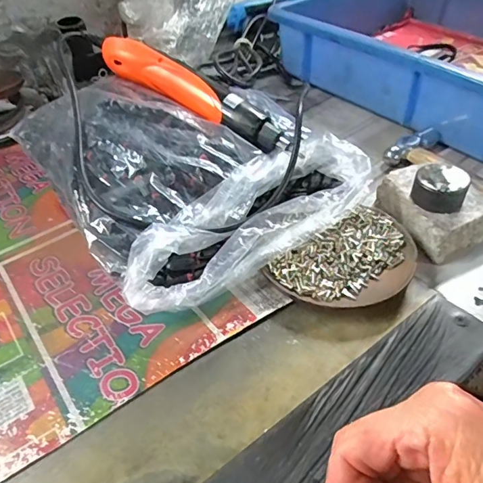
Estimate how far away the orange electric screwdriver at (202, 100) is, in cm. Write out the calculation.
Edge pixels: (101, 45), (283, 140)
True size parallel to the image plane ≈ 19.3 cm
Size in pixels = √((283 - 101)² + (140 - 45)²) = 205 px
Focal length ≈ 460 px
Distance = focal length × true size / size in pixels = 460 × 19.3 / 205 = 43.3 cm
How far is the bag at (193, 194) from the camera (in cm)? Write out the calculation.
Edge pixels: (127, 304), (363, 151)
True size parallel to the image plane ≈ 25.4 cm
Size in pixels = √((363 - 127)² + (304 - 151)²) = 281 px
Distance = focal length × true size / size in pixels = 460 × 25.4 / 281 = 41.6 cm
